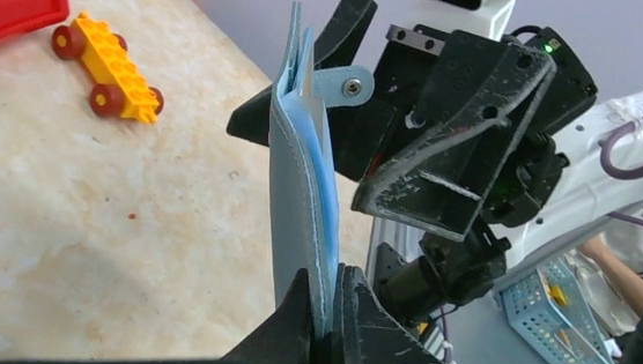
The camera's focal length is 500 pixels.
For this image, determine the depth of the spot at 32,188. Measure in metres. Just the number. 0.337
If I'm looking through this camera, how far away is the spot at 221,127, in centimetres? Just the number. 56.8
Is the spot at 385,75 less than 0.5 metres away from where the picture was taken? Yep.
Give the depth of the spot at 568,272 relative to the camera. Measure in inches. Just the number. 41.9
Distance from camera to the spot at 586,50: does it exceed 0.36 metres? Yep.
